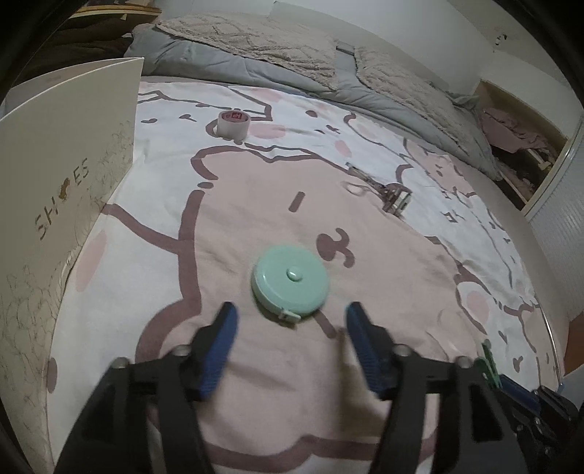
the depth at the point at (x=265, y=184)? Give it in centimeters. 20 cm
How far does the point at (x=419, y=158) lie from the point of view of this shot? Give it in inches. 18 in
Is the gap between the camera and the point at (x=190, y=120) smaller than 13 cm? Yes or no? No
